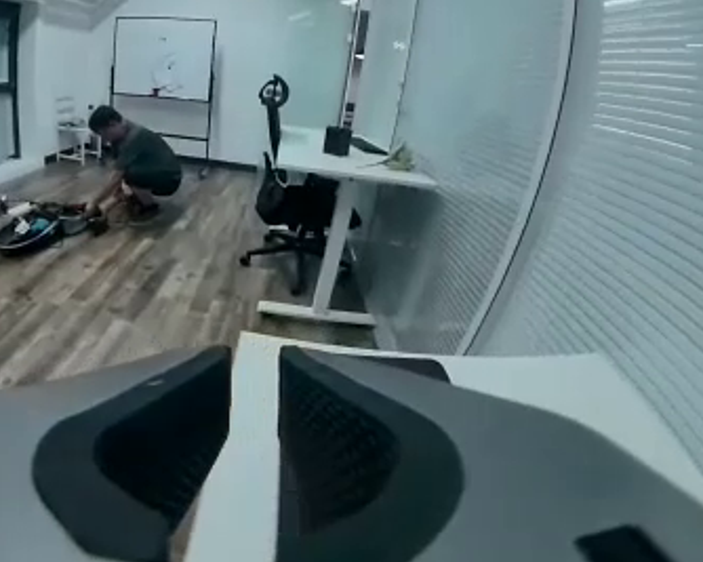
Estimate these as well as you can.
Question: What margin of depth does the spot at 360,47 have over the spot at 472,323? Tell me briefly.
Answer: Looks like 2.19 meters.

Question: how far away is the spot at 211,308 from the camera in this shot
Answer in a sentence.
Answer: I'd estimate 1.58 meters.

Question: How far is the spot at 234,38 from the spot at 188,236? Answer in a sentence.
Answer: That's roughly 2.63 meters.

